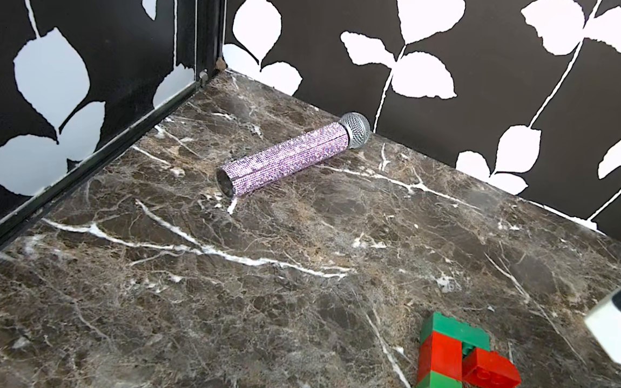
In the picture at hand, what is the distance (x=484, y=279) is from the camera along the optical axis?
0.435m

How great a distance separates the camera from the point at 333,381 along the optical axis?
319 millimetres

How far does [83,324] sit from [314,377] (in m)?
0.184

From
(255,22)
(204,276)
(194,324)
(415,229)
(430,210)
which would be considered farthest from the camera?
(255,22)

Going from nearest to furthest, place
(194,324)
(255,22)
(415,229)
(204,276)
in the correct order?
(194,324)
(204,276)
(415,229)
(255,22)

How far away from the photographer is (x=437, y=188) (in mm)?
548

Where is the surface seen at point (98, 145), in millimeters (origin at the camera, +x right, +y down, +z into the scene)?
(-251, -55, 511)

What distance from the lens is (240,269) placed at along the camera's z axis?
14.98 inches

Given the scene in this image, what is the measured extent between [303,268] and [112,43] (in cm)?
32.7

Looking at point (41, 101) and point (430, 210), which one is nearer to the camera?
point (41, 101)

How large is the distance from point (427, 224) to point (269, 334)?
0.259 m

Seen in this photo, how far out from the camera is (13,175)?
1.365ft

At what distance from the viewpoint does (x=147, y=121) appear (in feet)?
1.888

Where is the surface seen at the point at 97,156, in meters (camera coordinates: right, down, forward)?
(-0.252, -0.042, 0.510)

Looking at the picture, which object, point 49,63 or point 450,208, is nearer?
point 49,63

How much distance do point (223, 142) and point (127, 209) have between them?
144 millimetres

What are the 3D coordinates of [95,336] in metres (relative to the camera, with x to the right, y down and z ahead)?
(-0.159, 0.103, 0.316)

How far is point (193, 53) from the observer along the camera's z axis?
0.641 m

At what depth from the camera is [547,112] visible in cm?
52.2

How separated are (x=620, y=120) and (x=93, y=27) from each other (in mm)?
709

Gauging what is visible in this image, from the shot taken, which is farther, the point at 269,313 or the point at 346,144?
the point at 346,144

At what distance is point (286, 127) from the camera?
561 mm

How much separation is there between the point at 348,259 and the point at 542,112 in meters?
0.396
